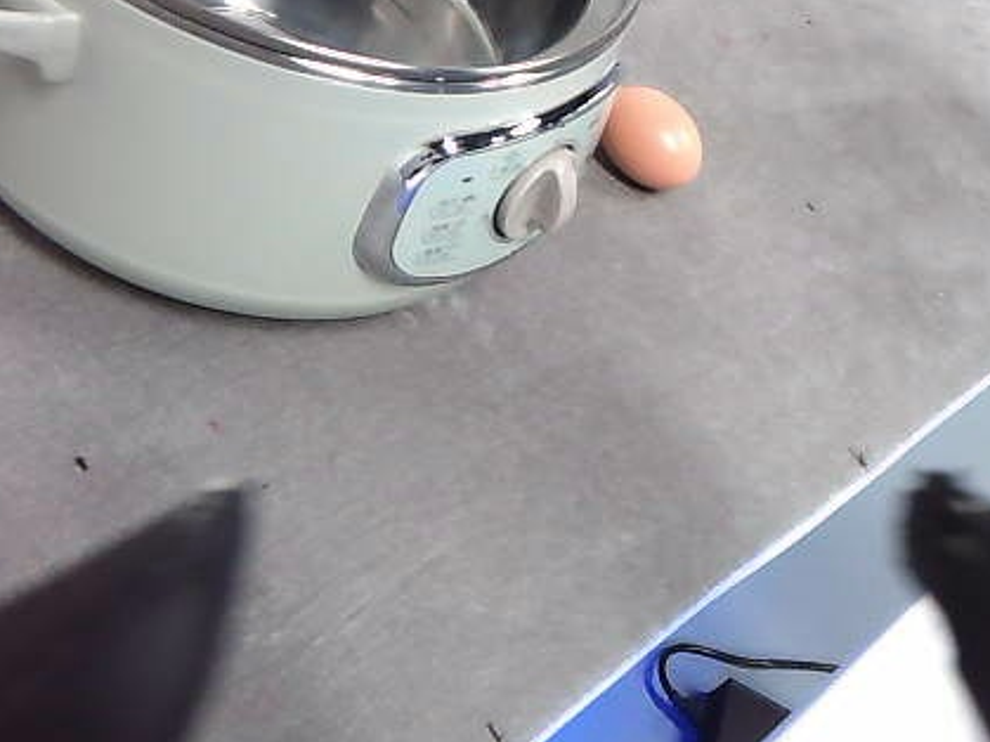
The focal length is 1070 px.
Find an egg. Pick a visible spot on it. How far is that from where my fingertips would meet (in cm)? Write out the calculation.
Where the fingertips would meet: at (581, 510), depth ≈ 13.3 cm
Egg: at (650, 140), depth ≈ 52.2 cm
Forward = object depth - fingertip depth = 52.2 - 13.3 = 38.9 cm
Right of the fingertips ≈ 3.4 cm
Down from the fingertips ≈ -10.2 cm
Straight-line distance = √(forward² + right² + down²) = √(38.9² + 3.4² + (-10.2)²) = 40.4 cm
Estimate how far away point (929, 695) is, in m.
0.424
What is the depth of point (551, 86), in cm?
34.5
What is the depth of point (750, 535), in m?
0.435
